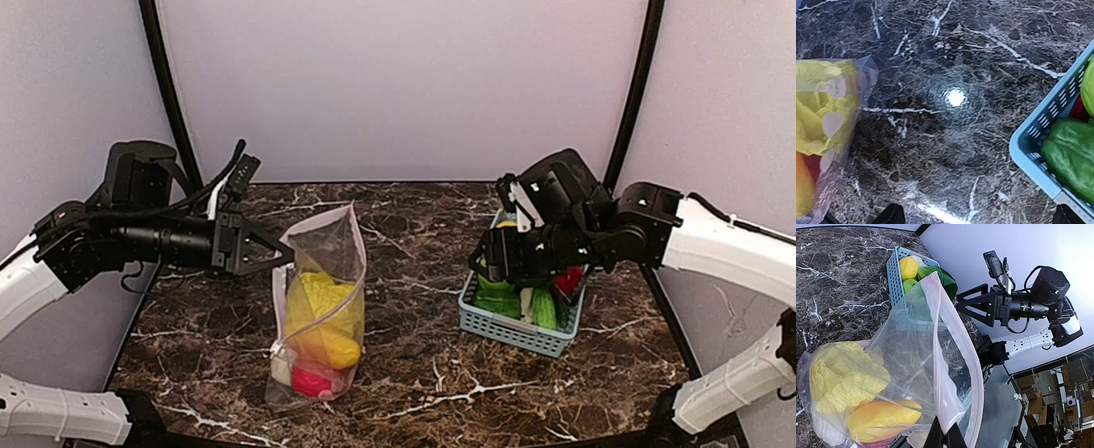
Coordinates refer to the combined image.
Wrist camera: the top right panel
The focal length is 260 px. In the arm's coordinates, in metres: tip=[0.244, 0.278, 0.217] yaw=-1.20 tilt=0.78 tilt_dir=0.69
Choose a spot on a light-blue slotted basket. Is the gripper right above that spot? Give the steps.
Light-blue slotted basket: at (1024, 158)
Going straight down, the gripper lands at: (1034, 179)
Error right in the picture ≈ 0.001 m
Error up in the picture ≈ 0.024 m
Picture right, in the arm's axes = (cos(yaw), sin(yaw)) = (cos(-1.20), sin(-1.20)) = (0.362, -0.932)
Picture up, in the arm's axes = (-sin(yaw), cos(yaw)) = (0.932, 0.362)
Move = error right * picture right + error up * picture up = 0.001 * (0.362, -0.932) + 0.024 * (0.932, 0.362) = (0.023, 0.008) m
Goal = tip + move = (0.244, 0.278) + (0.023, 0.008) = (0.267, 0.286) m
Length of the move = sqrt(0.023^2 + 0.008^2) = 0.024 m
Lined up (within 0.02 m)? 0.024 >= 0.02, so no
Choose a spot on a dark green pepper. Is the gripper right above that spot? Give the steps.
Dark green pepper: at (1088, 161)
Going straight down, the gripper lands at: (1034, 179)
Error right in the picture ≈ 0.056 m
Error up in the picture ≈ 0.019 m
Picture right, in the arm's axes = (cos(yaw), sin(yaw)) = (cos(-1.20), sin(-1.20)) = (0.362, -0.932)
Picture up, in the arm's axes = (-sin(yaw), cos(yaw)) = (0.932, 0.362)
Move = error right * picture right + error up * picture up = 0.056 * (0.362, -0.932) + 0.019 * (0.932, 0.362) = (0.038, -0.045) m
Goal = tip + move = (0.244, 0.278) + (0.038, -0.045) = (0.282, 0.233) m
Length of the move = sqrt(0.038^2 + (-0.045)^2) = 0.059 m
Lined up (within 0.02 m)? 0.059 >= 0.02, so no
